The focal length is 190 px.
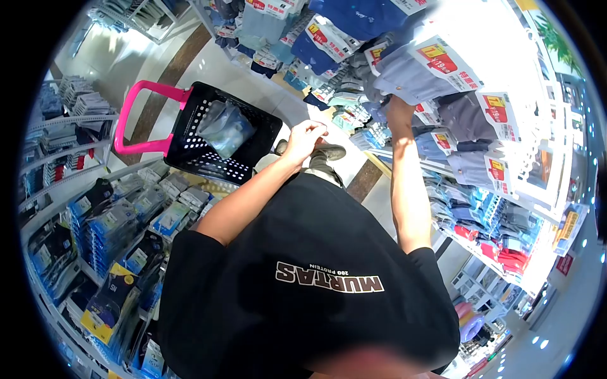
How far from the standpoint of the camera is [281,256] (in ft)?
0.802

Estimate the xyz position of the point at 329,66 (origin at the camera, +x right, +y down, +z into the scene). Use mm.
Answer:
(35, -342, 399)

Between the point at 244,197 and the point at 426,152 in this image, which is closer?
the point at 244,197

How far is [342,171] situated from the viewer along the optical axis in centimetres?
155.2

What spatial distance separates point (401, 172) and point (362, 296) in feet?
0.904

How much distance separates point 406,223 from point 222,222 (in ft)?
1.218

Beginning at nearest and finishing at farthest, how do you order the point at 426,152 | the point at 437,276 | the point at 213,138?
1. the point at 437,276
2. the point at 426,152
3. the point at 213,138

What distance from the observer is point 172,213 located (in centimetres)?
70.9

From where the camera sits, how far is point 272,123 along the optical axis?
1.250m

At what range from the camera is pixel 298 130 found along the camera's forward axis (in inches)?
15.87

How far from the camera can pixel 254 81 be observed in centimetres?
116.8

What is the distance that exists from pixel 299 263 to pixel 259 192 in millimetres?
185

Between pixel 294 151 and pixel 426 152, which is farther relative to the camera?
pixel 426 152

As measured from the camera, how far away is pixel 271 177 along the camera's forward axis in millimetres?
378

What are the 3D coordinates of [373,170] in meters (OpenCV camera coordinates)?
(0.517, -0.293, 1.690)

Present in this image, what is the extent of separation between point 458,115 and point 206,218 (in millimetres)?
525

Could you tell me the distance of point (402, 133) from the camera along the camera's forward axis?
0.367 m

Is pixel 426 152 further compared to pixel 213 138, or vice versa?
pixel 213 138

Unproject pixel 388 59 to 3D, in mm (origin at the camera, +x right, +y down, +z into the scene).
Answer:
(116, -230, 232)

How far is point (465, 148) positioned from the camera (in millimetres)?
349

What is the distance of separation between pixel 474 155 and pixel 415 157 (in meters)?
0.156

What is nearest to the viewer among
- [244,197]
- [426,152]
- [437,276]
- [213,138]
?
[437,276]

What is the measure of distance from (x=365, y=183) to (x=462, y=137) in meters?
1.468
